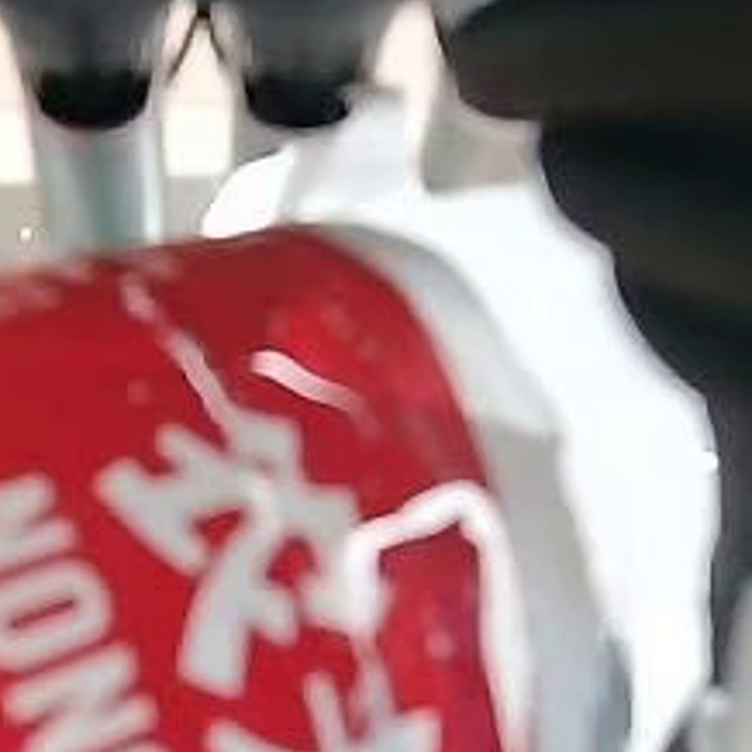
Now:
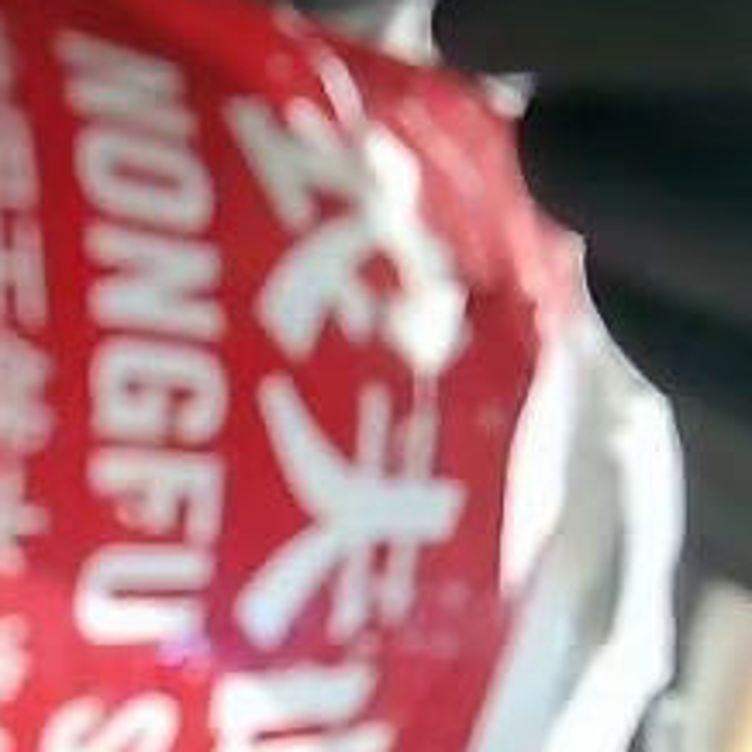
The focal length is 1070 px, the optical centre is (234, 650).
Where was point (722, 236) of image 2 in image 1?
on the gripper
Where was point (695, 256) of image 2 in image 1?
on the gripper
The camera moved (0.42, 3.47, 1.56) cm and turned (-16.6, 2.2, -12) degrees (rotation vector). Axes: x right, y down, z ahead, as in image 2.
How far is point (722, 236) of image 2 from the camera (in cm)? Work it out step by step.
Match in image 1: it moves with the camera, so can't triangulate
Depth by eye ≈ 7.6 cm
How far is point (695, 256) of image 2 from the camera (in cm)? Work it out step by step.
Match in image 1: it moves with the camera, so can't triangulate
Depth by eye ≈ 7.9 cm
